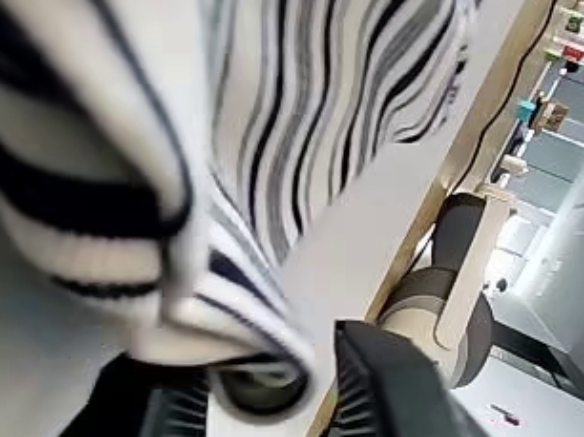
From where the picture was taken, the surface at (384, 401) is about 7 cm away.
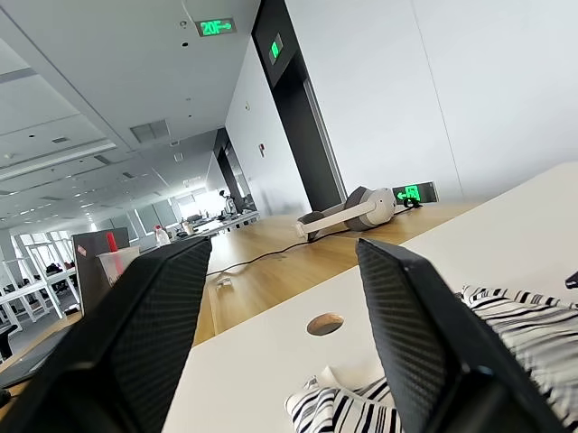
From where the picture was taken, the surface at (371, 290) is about 9 cm away.
